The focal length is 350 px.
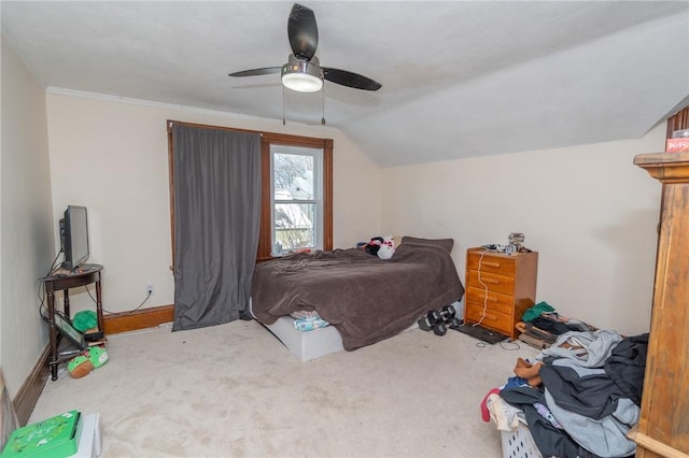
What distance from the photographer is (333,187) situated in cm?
471

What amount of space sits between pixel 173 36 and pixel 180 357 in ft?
7.88

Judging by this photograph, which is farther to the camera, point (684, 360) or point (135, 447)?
point (135, 447)

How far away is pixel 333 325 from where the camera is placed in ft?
9.61

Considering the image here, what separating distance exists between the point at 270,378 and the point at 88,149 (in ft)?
8.85

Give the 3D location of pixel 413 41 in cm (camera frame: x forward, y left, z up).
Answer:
(216, -43, 117)

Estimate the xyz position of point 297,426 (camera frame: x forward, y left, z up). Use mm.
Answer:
(2014, 272, -1145)

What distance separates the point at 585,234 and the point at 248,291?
10.9 feet

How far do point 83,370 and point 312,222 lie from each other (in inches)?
112

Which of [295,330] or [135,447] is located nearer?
[135,447]

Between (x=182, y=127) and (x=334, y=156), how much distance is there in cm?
192

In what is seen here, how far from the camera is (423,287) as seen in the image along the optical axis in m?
3.55

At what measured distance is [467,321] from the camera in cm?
357

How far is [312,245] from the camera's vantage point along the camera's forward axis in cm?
471

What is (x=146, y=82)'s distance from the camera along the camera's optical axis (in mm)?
2920

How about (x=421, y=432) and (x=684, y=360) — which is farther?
(x=421, y=432)

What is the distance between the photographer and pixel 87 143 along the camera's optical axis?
323 centimetres

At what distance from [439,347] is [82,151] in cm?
372

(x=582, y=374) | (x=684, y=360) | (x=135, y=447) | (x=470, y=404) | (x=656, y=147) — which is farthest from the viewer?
(x=656, y=147)

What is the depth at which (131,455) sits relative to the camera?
1.79 metres

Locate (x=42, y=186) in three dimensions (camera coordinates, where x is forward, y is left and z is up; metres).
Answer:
(2.83, 2.46, 0.35)

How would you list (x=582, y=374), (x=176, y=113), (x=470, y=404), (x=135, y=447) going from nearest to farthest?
(x=582, y=374) → (x=135, y=447) → (x=470, y=404) → (x=176, y=113)

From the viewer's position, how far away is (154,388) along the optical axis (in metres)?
2.41
